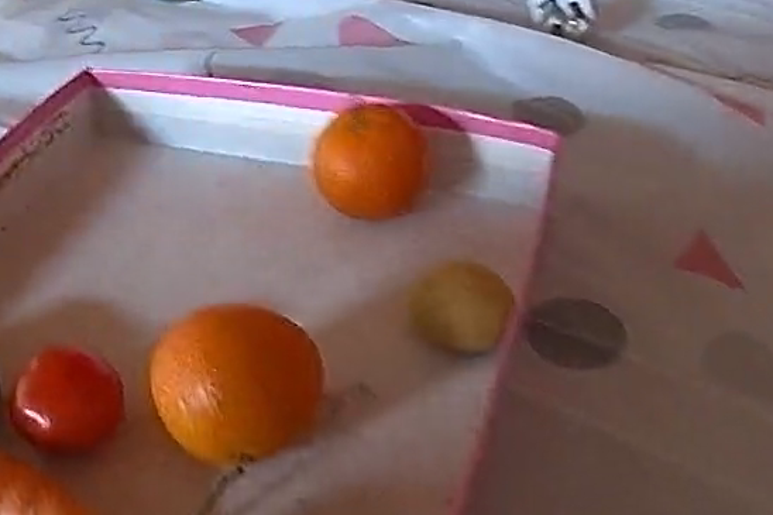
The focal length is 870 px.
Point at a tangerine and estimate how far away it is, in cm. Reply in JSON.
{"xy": [233, 370], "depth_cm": 19.7}
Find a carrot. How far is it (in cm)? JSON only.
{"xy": [6, 498], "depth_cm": 19.5}
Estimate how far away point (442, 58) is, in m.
0.349
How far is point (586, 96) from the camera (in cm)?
33.3
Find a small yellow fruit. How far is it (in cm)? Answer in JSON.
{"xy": [460, 306], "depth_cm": 23.1}
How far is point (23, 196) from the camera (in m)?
0.307
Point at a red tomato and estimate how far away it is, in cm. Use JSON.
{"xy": [69, 402], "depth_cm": 21.3}
